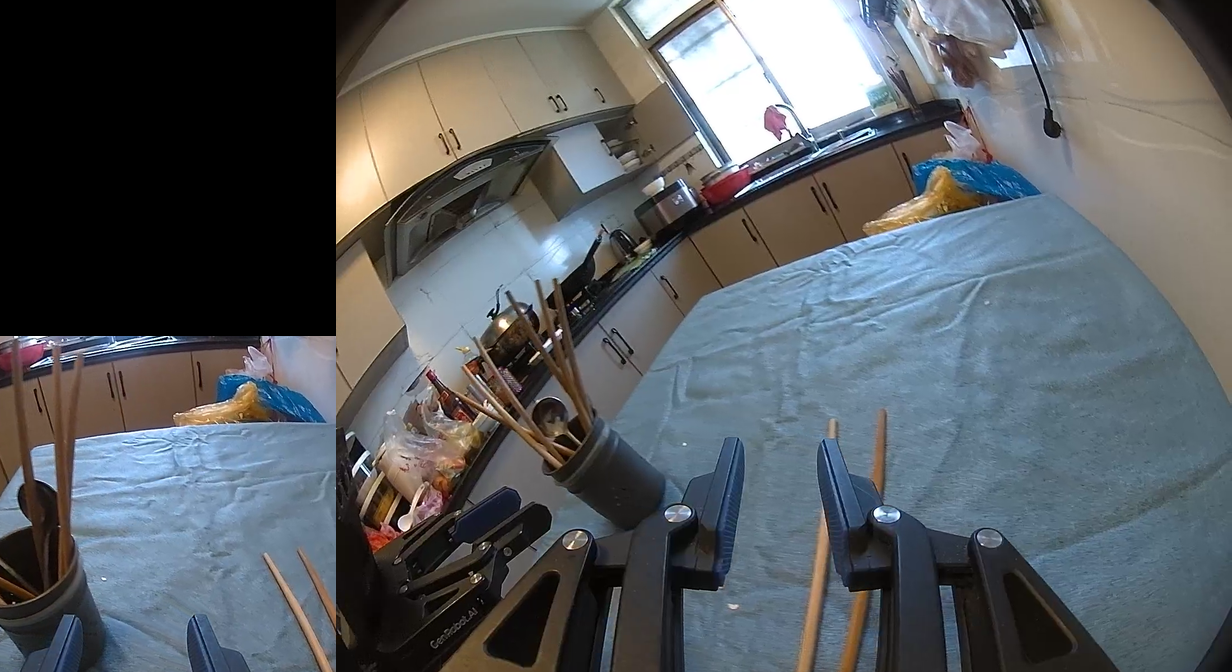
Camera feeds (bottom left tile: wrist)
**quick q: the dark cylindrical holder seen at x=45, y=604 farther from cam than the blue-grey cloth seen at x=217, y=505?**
nope

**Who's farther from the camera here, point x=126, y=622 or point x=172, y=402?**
point x=172, y=402

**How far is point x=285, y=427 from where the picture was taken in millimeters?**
609 mm

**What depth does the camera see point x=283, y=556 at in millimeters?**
320 mm

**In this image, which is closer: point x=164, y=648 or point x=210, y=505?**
point x=164, y=648

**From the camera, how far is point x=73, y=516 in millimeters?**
405 mm

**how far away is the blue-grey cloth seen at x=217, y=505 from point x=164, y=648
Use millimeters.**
207 mm

